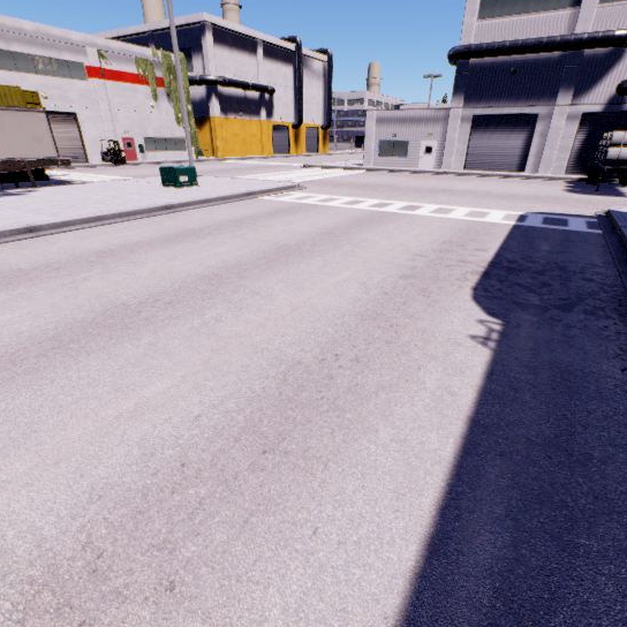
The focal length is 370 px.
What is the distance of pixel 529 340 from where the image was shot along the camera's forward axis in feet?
18.0

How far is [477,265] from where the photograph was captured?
8874 mm

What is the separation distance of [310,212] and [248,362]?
11.5 metres

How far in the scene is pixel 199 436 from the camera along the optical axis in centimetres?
366

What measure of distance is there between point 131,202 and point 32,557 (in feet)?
51.2

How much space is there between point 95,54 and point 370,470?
48523 millimetres

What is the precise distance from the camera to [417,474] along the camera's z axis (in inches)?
126

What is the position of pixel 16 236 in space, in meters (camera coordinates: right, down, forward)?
(-8.56, -2.18, 10.96)

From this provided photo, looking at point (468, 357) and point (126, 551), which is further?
point (468, 357)

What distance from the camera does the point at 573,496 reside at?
9.80 feet

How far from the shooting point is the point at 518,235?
11782mm

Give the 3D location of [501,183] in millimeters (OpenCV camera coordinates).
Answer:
(13376, -9115, 26467)

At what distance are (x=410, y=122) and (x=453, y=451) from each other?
3800cm

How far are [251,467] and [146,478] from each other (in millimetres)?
906

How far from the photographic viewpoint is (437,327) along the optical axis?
19.2 ft

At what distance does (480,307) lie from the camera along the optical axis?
21.7ft

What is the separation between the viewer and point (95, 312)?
635cm

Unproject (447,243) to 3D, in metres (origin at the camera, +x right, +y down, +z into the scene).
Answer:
(3.91, -2.00, 10.79)

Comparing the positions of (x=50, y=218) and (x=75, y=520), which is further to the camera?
(x=50, y=218)

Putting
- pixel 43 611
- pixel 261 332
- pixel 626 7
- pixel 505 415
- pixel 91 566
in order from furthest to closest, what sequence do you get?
pixel 626 7 → pixel 261 332 → pixel 505 415 → pixel 91 566 → pixel 43 611

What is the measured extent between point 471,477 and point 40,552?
342 centimetres

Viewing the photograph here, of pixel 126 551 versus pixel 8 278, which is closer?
pixel 126 551

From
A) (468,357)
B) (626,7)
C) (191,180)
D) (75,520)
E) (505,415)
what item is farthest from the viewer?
(626,7)
